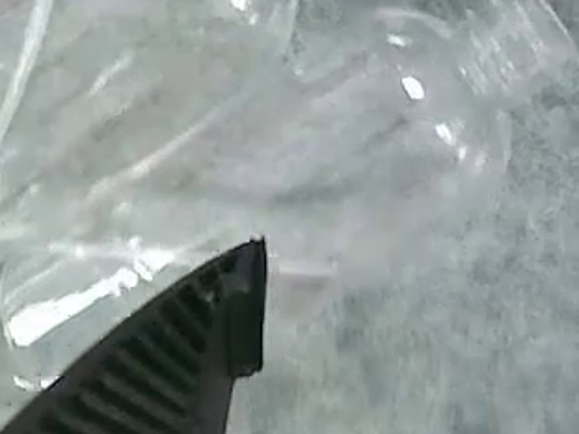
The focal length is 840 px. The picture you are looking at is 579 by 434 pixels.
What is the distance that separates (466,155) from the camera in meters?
0.173

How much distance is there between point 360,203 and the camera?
181mm

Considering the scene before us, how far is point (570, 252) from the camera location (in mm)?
174

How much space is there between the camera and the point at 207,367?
11.0 cm

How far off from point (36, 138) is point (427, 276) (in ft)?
0.297

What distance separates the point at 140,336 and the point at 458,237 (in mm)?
88

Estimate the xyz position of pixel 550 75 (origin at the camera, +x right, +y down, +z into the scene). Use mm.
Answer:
(53, -28, 164)

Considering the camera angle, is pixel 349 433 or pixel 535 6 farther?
pixel 349 433

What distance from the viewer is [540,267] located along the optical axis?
177mm

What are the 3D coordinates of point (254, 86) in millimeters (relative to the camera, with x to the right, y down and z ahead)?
(-8, -28, 179)

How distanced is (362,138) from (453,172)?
0.021 meters

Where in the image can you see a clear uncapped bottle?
[386,129]

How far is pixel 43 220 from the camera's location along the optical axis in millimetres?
196

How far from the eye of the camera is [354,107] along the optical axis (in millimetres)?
175

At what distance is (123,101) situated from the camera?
0.184m
